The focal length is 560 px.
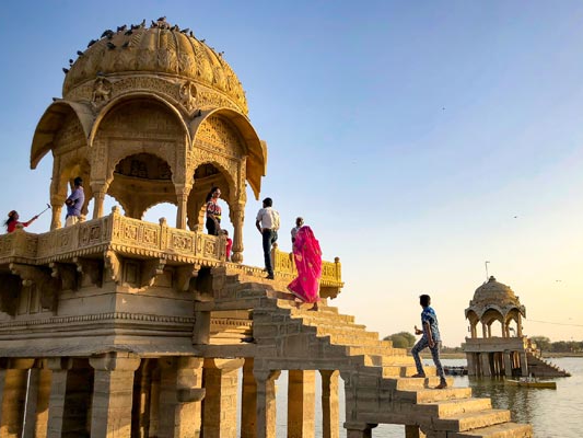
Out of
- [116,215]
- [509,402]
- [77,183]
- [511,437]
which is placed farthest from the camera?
[509,402]

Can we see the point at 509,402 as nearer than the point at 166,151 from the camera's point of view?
No

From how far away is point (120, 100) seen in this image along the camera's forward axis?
43.3 feet

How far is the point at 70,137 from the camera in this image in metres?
14.3

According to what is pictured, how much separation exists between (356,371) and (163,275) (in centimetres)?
506

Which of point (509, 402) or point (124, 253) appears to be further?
point (509, 402)

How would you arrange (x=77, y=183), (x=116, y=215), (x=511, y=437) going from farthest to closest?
(x=77, y=183)
(x=116, y=215)
(x=511, y=437)

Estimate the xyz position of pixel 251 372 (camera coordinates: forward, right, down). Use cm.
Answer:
(1533, -110, 417)

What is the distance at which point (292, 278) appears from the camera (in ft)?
47.3

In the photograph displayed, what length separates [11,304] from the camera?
545 inches

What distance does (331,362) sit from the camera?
9.46 meters

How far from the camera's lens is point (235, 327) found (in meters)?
14.0

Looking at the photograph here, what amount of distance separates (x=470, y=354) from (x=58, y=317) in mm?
47038

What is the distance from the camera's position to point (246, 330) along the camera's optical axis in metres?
14.5

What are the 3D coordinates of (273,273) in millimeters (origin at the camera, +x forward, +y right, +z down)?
(13776, -426, 1323)

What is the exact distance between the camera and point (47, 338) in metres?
12.9

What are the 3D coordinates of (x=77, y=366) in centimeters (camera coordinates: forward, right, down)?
(1230, -464, 319)

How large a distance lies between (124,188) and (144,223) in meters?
7.53

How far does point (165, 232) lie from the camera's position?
11400 mm

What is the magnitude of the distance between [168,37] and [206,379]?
8686mm

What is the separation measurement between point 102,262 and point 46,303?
2045 millimetres

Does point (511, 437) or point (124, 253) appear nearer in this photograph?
point (511, 437)

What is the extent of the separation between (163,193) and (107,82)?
5420 mm
